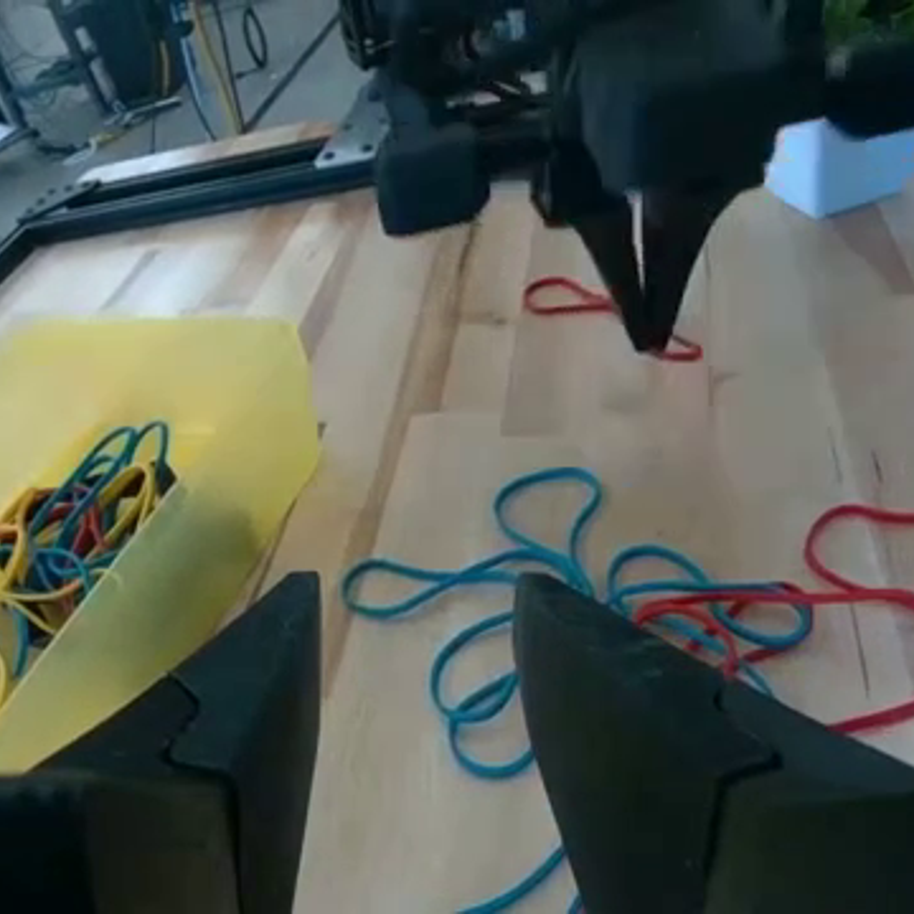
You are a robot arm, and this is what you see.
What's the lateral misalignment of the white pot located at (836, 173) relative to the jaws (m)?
Right: 0.225m
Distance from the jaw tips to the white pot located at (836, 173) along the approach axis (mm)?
Approx. 320mm
